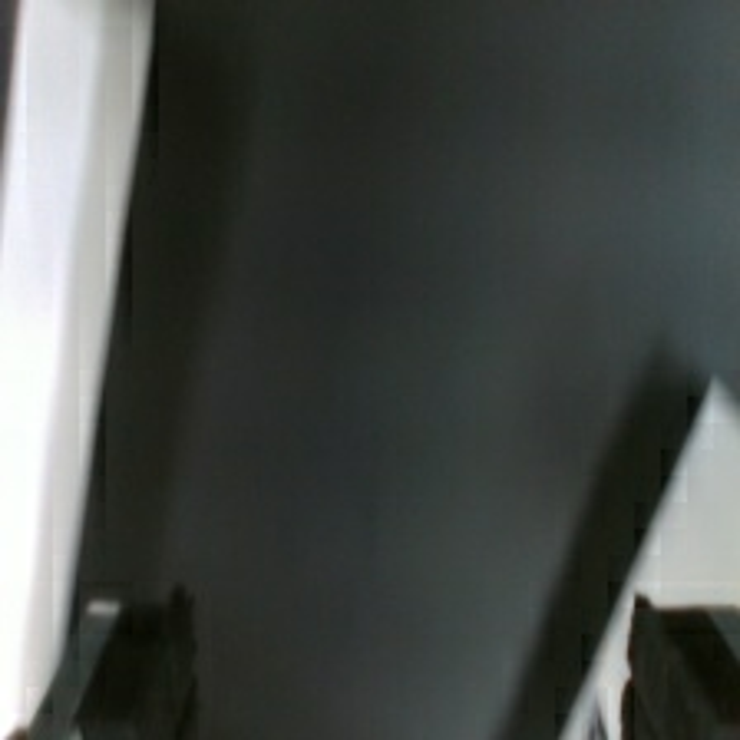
depth of the spot at (500, 229):
17 centimeters
the spot at (678, 117)-the spot at (279, 450) closer to camera:
the spot at (678, 117)
the spot at (662, 507) depth value:
19 centimeters
straight-line distance the spot at (662, 507) to the spot at (365, 173):
12 centimeters
depth of the spot at (365, 173):
17 centimeters
straight-line distance the spot at (678, 117) to the spot at (500, 229):
6 centimeters
depth reading for the spot at (265, 249):
18 centimeters
